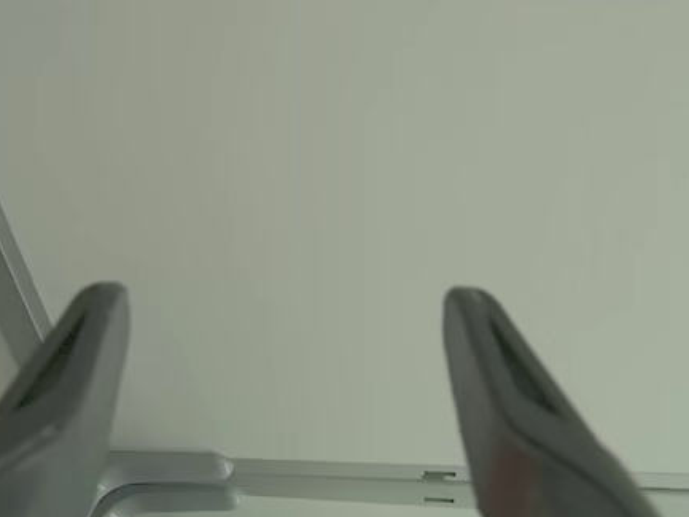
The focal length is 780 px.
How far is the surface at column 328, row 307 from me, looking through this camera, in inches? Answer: 29.8 in
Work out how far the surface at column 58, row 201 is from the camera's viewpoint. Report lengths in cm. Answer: 70.0 cm
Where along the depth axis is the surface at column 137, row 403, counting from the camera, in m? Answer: 0.862 m
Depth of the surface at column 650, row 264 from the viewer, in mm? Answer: 693 mm
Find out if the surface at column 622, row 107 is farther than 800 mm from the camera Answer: no
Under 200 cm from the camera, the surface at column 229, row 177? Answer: yes
